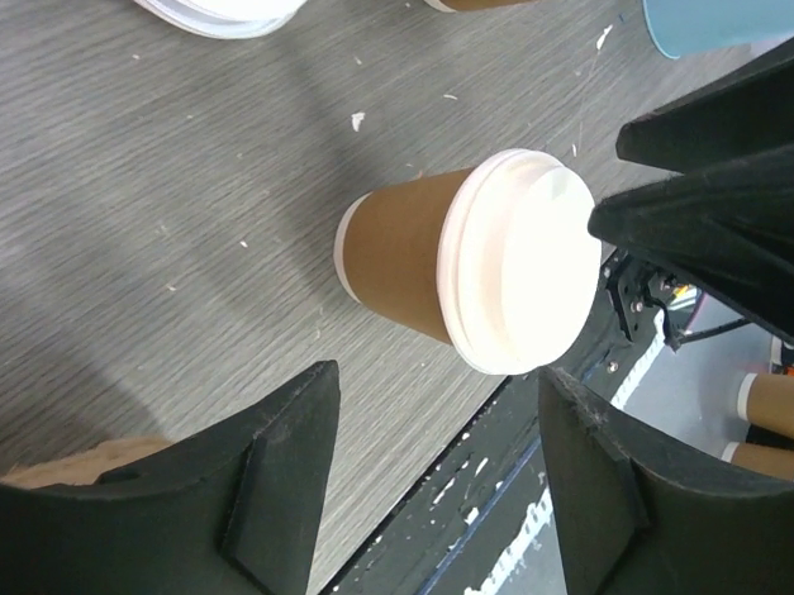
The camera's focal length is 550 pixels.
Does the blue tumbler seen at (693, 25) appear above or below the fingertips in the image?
Above

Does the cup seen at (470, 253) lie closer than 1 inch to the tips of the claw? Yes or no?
No

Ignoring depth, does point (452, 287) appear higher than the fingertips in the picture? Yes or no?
Yes

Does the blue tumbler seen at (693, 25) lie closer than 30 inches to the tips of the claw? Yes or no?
Yes

